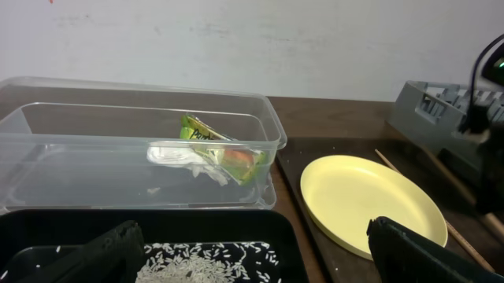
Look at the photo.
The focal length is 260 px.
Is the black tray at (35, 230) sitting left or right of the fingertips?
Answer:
To center on the black tray at (35, 230), the arm must translate left.
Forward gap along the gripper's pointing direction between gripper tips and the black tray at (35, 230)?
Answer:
The approach depth from the fingertips to the black tray at (35, 230) is about 10.2 cm.
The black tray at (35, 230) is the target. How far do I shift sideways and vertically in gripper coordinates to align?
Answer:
To center the black tray at (35, 230) on the tool axis, the gripper moves 20.0 cm to the left and 10.4 cm down.
